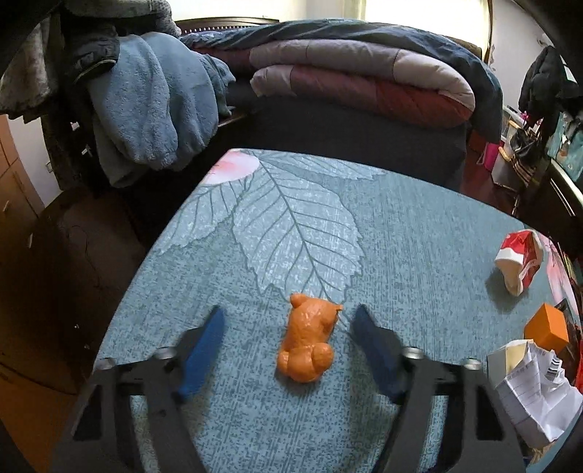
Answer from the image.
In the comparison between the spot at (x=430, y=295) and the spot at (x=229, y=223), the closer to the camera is the spot at (x=430, y=295).
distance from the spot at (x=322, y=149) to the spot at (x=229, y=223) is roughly 43.7 centimetres
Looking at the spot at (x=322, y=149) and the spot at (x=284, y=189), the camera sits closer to the spot at (x=284, y=189).
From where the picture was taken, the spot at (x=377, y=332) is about 8.8 centimetres away.
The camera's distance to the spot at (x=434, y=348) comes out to 10.7 centimetres.
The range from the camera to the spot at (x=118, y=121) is 25.1 centimetres.
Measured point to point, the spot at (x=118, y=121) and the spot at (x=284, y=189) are 33.6 centimetres apart.
